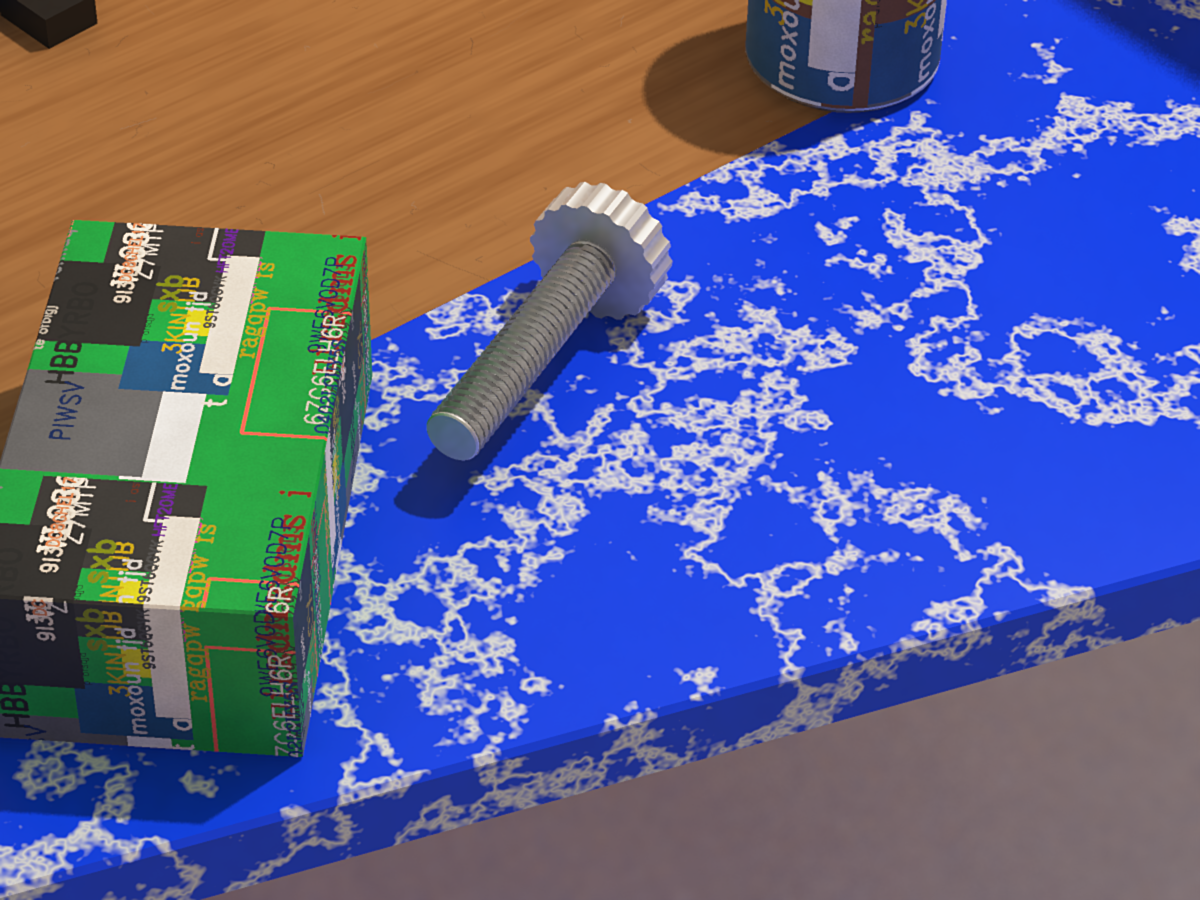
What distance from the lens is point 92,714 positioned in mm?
979

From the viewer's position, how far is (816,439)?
1.092 m

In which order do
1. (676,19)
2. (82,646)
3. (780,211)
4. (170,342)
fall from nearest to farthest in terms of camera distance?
(82,646)
(170,342)
(780,211)
(676,19)

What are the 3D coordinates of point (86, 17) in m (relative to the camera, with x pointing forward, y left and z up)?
(1.248, 0.196, 0.165)

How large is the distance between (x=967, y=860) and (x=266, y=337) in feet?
2.829

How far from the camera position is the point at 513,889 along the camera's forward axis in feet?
5.818

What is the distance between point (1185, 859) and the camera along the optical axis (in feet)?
5.891

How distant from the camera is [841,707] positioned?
3.393 ft

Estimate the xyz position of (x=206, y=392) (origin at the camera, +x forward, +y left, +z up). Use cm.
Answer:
(101.1, 12.2, 1.8)

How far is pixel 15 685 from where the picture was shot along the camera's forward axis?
3.192 feet

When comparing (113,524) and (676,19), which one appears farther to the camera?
(676,19)

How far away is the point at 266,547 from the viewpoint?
0.963 m

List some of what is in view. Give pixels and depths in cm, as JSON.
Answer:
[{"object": "bolt", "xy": [580, 276], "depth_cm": 110.3}]

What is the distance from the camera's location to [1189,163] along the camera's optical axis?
1203 millimetres

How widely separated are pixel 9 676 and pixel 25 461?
0.066m

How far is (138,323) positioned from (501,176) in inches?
7.89

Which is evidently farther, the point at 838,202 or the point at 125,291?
the point at 838,202

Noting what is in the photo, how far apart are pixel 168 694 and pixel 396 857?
32.73 inches
